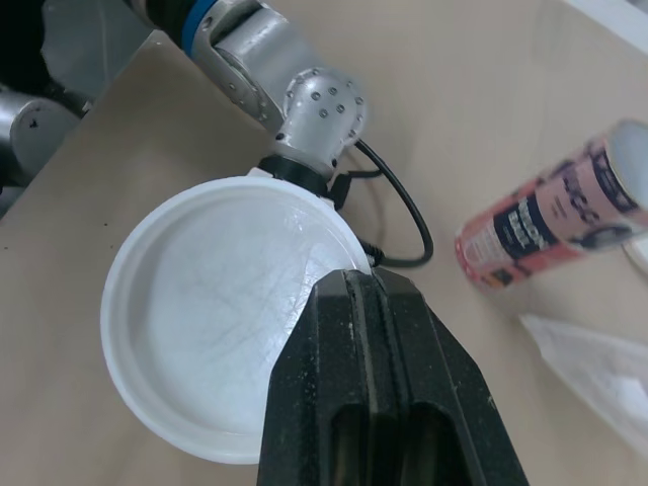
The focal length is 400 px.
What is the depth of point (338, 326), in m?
0.066
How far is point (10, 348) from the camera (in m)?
0.218
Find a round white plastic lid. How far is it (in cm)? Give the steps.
Location: (213, 277)
Edges: (147, 425), (290, 184)
Size in pixels = √((290 - 147)² + (425 - 184)²) = 280 px
Real size ≈ 6.9 cm
Distance from the camera = focal length × real size / size in pixels = 400 × 6.9 / 280 = 9.9 cm
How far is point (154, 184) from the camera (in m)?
0.276
